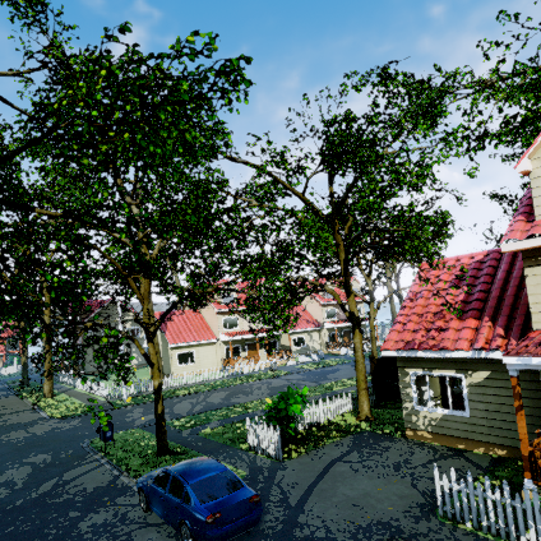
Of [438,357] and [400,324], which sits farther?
[400,324]

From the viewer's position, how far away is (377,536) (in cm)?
888

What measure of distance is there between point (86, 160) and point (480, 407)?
13.3m

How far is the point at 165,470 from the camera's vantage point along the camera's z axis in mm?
10419

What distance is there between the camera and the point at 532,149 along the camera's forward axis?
11.2 m

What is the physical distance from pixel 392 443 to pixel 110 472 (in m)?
10.4

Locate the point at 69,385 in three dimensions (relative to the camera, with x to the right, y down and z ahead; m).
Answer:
(-20.88, 12.10, 40.64)

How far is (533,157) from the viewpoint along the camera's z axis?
11412 millimetres

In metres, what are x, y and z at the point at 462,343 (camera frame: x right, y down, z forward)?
(6.08, 2.40, 13.29)

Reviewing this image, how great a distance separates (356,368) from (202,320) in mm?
27575

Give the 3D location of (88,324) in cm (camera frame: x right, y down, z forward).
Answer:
(-734, 224, 1592)

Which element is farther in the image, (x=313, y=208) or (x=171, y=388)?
(x=171, y=388)

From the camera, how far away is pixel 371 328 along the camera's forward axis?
3100 cm

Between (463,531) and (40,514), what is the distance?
37.1 feet

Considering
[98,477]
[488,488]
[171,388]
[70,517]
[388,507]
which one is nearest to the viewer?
[488,488]

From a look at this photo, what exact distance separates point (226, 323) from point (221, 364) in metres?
4.21

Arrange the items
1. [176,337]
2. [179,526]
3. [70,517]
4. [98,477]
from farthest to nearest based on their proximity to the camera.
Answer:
1. [176,337]
2. [98,477]
3. [70,517]
4. [179,526]

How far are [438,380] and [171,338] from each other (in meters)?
28.3

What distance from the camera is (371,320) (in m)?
31.1

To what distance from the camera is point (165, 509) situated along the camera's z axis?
9.91m

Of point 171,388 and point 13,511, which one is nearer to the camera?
point 13,511

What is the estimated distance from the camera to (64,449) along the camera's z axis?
1787cm

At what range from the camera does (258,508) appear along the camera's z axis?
30.6 ft
